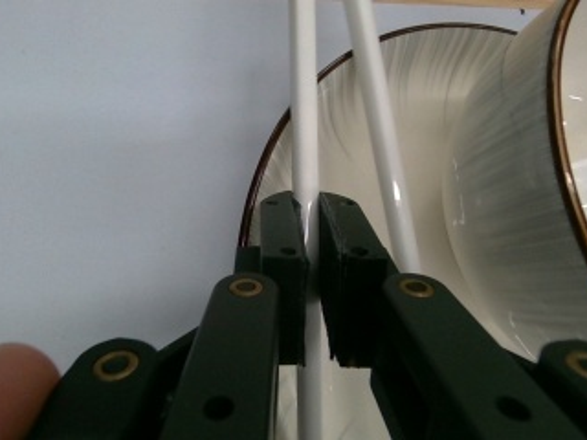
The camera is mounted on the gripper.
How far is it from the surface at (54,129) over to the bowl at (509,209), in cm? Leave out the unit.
13.0
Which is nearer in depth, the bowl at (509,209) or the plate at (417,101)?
bowl
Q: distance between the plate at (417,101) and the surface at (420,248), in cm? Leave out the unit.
5.4
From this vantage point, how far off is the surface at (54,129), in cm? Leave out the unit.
12.2
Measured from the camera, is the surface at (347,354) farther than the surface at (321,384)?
No
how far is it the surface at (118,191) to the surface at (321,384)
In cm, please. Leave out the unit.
8.4
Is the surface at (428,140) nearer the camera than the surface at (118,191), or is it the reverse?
surface at (118,191)
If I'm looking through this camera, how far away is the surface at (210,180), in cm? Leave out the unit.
13.4
